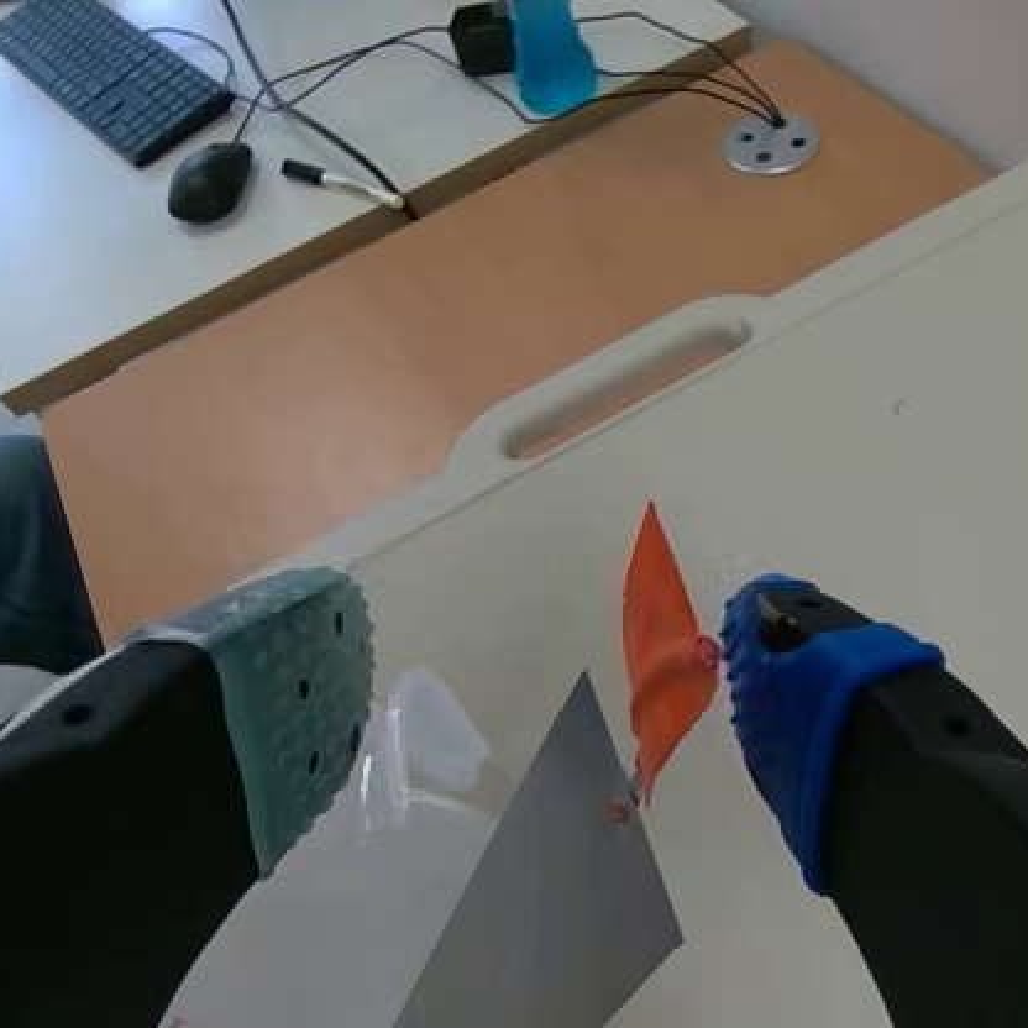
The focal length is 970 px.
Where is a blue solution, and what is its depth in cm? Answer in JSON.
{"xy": [554, 67], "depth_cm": 79.0}
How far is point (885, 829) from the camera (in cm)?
10.3
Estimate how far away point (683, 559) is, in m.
0.310
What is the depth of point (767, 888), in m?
0.254
